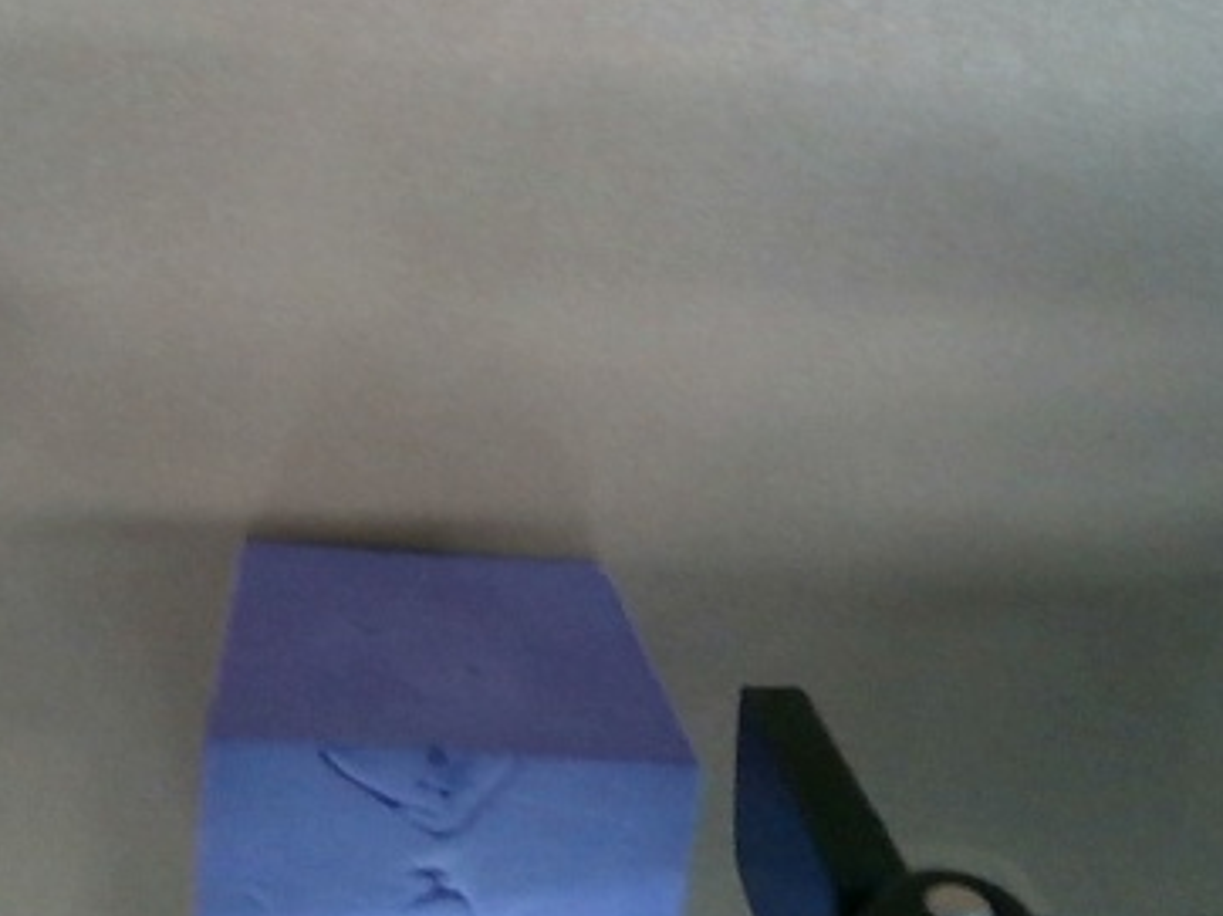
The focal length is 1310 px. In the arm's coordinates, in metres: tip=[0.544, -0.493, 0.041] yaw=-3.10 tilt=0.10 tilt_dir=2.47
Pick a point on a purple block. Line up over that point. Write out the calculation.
Purple block: at (430, 792)
Where the gripper would land: (350, 759)
Gap right in the image ≈ 0.009 m
Gap up in the image ≈ 0.003 m
Image right, in the arm's axes = (cos(yaw), sin(yaw)) = (cos(-3.10), sin(-3.10)) = (-0.999, -0.042)
Image up, in the arm's axes = (-sin(yaw), cos(yaw)) = (0.042, -0.999)
Move = gap right × image right + gap up × image up = 0.009 × (-0.999, -0.042) + 0.003 × (0.042, -0.999) = (-0.009, -0.003) m
New position = tip + move = (0.544, -0.493) + (-0.009, -0.003) = (0.535, -0.496) m
Distance to move = √((-0.009)² + (-0.003)²) = 0.009 m
Lined up already (within 0.02 m)? 0.009 < 0.02, so yes
